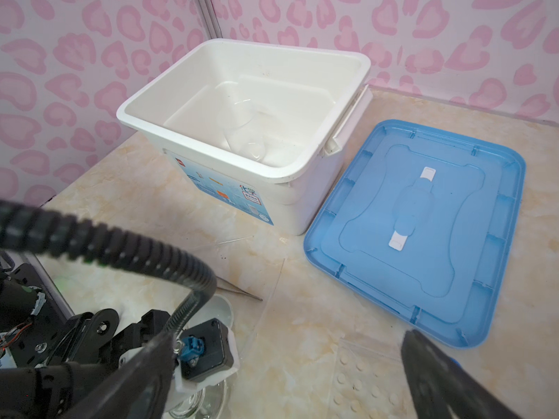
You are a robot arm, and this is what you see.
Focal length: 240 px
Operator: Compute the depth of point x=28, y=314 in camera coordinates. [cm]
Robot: 38.1
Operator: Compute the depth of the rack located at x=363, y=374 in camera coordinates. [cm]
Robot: 27.3
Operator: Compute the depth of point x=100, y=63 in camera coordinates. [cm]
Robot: 61.1
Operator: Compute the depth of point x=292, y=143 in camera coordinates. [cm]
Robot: 50.2
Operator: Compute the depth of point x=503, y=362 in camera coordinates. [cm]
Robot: 25.3
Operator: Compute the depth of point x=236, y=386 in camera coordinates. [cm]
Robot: 29.2
